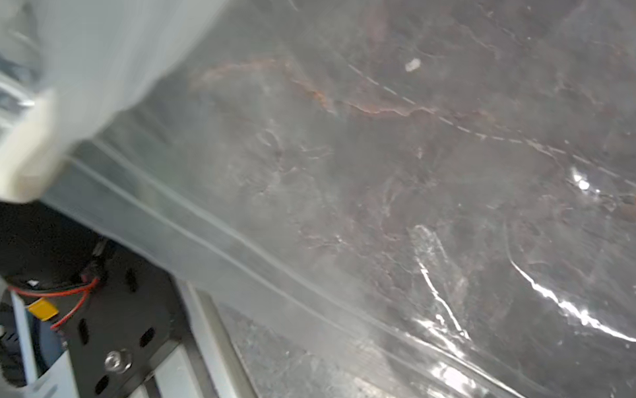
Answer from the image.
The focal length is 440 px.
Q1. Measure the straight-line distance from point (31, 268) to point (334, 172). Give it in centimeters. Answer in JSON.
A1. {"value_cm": 15.9}

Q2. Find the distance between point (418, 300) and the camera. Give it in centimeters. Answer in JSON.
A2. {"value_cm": 17.8}

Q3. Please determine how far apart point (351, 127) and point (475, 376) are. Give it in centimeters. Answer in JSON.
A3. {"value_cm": 12.4}

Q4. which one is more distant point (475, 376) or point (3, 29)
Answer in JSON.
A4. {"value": "point (3, 29)"}

